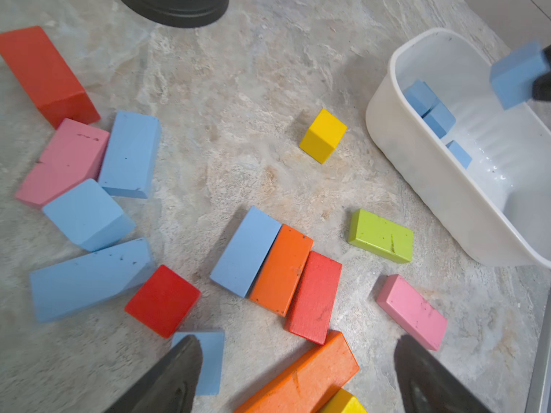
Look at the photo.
[INFO] shift to point the gripper at the blue cube @ 516,71: 17.7 cm right, then 8.7 cm up
[INFO] approach-axis distance from fingertips to the blue cube @ 516,71: 16.2 cm
[INFO] gripper lateral delta to the orange block @ 284,265: 1.2 cm left
[INFO] fingertip distance (the white tub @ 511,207): 34.5 cm
[INFO] EE vertical move in image to aim at the light blue block @ 132,148: up
